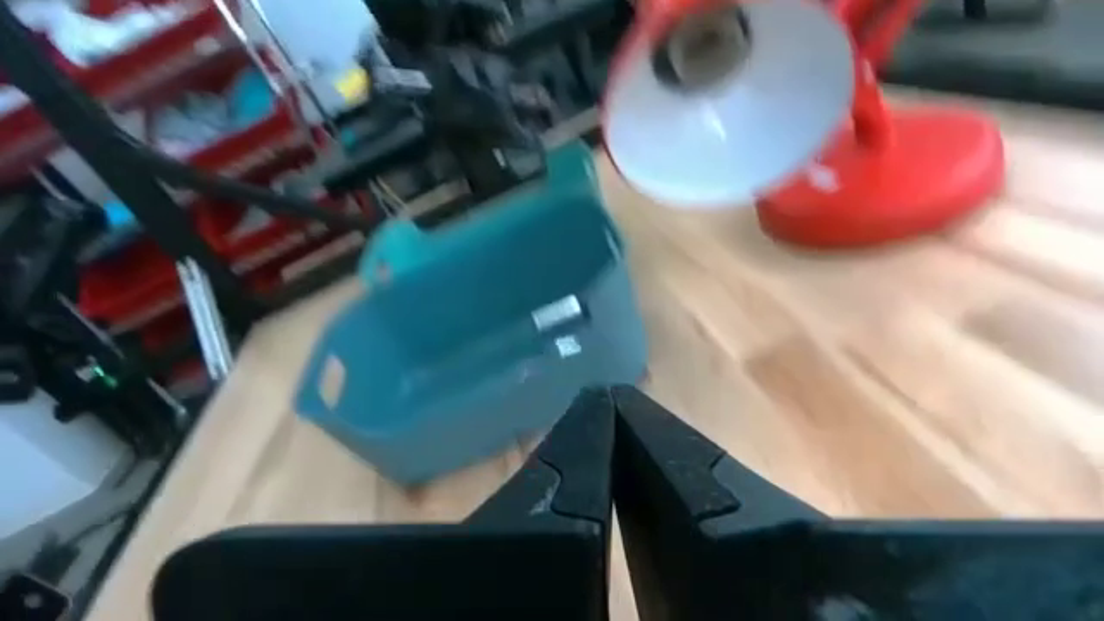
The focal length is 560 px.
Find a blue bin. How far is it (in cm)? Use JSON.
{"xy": [492, 325], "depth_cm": 42.8}
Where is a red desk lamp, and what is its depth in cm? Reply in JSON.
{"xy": [742, 78], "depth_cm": 29.0}
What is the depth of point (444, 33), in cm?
50.9
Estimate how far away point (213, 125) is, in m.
1.703
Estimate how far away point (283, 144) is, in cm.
169.1
